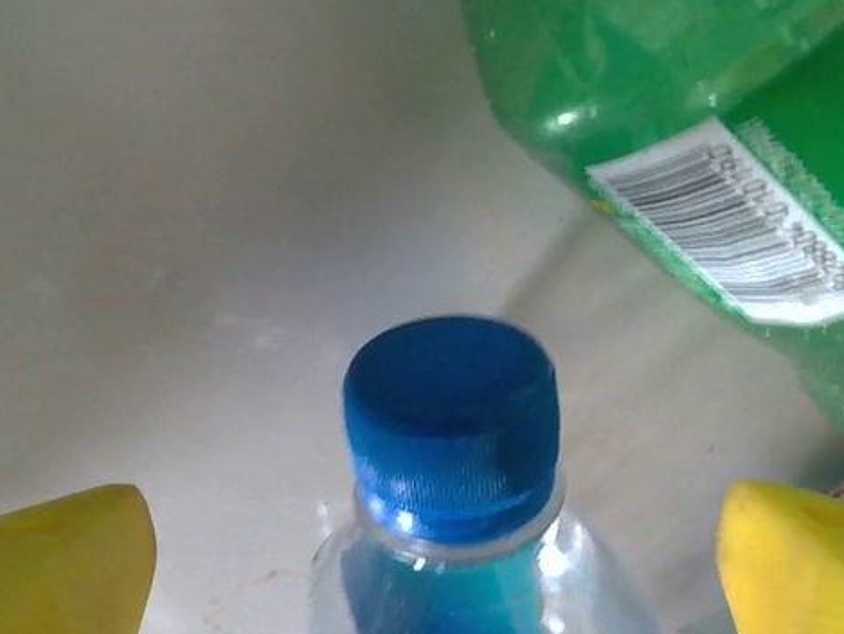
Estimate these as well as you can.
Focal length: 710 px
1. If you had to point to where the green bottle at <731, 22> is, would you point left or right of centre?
right
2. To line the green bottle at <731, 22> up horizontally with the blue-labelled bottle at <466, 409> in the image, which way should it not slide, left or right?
right
